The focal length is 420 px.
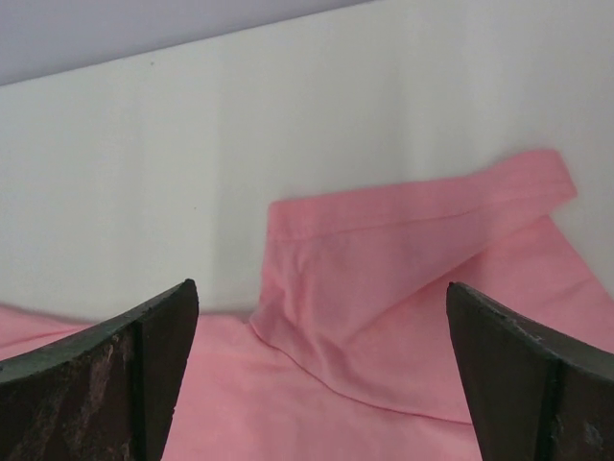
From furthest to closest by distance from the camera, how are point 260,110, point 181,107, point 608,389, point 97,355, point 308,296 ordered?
point 181,107, point 260,110, point 308,296, point 97,355, point 608,389

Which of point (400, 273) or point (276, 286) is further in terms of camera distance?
point (276, 286)

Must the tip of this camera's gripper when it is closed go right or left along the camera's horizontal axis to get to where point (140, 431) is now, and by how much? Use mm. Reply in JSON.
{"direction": "left", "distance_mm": 47}

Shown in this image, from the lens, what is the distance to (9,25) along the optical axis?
0.964 feet

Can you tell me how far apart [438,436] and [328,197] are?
0.456 ft

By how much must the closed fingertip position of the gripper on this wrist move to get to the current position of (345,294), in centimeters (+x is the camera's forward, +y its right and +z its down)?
(8.1, 1.7, 1.4)

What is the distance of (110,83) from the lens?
0.322 m

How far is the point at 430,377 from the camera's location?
0.678 feet

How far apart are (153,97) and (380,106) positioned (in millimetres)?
166

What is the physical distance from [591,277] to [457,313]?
0.333 ft

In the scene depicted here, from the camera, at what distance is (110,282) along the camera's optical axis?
0.290 m

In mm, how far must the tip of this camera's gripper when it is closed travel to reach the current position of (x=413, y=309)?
86

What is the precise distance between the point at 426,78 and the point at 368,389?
17.5 centimetres

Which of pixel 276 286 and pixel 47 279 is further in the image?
pixel 47 279

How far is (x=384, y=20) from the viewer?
9.78 inches

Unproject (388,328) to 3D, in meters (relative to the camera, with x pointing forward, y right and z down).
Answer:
(0.218, 0.043, 0.052)

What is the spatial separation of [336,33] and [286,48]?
34mm

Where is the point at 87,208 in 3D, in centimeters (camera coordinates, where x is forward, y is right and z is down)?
(30.9, -15.8, -1.6)

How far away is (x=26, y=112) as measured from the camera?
1.150 ft

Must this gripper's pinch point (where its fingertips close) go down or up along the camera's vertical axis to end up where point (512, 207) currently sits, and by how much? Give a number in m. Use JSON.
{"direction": "up", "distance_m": 0.033}

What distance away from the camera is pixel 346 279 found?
231 millimetres

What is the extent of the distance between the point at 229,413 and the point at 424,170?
17.8cm

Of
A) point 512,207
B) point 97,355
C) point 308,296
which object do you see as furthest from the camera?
point 308,296

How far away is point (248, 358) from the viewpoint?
244 millimetres

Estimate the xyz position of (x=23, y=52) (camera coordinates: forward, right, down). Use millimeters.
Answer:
(324, -213, -134)

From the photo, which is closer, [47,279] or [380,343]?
[380,343]

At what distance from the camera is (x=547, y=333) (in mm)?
94
